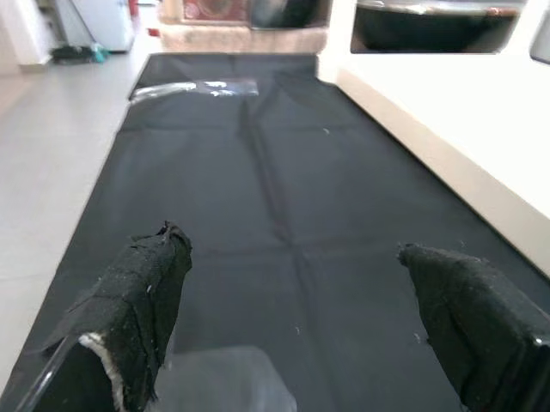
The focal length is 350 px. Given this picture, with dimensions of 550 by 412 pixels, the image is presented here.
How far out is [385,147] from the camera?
383 millimetres

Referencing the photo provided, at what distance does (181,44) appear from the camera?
3.006 ft

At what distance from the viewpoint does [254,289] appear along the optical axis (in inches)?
8.52

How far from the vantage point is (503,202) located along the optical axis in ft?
0.865

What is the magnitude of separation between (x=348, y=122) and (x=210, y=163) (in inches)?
7.64

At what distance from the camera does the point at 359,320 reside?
0.662 feet

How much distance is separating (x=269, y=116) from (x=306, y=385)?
333 mm

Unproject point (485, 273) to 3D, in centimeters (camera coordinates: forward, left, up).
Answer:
(7.5, -4.5, -1.5)

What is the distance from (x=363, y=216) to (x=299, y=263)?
76 millimetres

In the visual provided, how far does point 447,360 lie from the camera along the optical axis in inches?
3.17

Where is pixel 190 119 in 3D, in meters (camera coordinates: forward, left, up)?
(0.410, 0.102, 0.101)

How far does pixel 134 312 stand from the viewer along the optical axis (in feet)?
0.215

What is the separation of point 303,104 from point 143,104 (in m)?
0.209

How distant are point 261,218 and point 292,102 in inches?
10.10

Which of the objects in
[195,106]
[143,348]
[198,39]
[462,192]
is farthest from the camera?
[198,39]

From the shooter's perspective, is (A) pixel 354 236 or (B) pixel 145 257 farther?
(A) pixel 354 236

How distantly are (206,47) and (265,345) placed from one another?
3.027ft

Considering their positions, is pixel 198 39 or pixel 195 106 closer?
pixel 195 106

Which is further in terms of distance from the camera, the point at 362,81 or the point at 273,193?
the point at 362,81

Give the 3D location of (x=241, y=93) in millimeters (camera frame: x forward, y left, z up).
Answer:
(480, 50, 154)

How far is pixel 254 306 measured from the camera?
0.673 feet

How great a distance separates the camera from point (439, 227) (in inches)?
10.75

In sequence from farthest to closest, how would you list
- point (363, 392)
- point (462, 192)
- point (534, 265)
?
1. point (462, 192)
2. point (534, 265)
3. point (363, 392)
